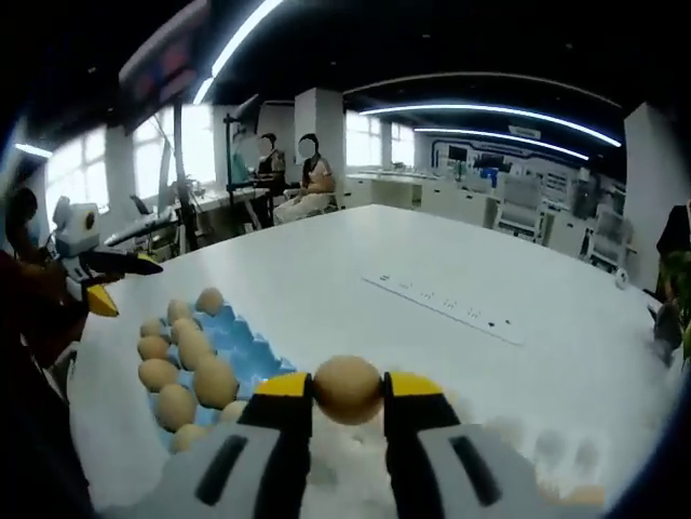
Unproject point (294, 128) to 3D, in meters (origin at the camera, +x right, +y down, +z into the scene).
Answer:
(-1.174, -3.018, 4.159)

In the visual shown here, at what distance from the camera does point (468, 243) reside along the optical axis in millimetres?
579

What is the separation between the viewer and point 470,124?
4587 mm

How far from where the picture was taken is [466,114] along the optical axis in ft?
13.897

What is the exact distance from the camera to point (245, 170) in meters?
1.519

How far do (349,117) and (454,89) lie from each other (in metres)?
2.654

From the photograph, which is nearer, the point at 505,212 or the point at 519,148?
the point at 505,212

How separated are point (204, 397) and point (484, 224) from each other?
2.523m

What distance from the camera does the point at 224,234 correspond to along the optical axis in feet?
6.275

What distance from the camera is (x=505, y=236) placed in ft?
2.184

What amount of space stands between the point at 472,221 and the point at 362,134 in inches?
168.04

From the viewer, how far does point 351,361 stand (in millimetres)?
114

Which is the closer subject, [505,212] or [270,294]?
[270,294]

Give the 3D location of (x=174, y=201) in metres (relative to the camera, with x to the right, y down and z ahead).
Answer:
(-2.271, -0.859, 2.232)

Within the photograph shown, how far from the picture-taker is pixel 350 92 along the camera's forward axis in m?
3.490

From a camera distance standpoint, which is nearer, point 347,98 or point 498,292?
point 498,292

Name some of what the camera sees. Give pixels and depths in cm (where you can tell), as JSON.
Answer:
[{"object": "power strip", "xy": [448, 301], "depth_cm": 33.1}, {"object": "blue tray", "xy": [243, 341], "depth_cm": 22.7}, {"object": "brown egg", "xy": [348, 389], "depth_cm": 9.9}, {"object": "bumpy white tray", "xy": [553, 450]}]

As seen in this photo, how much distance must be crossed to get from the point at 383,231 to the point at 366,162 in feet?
17.801
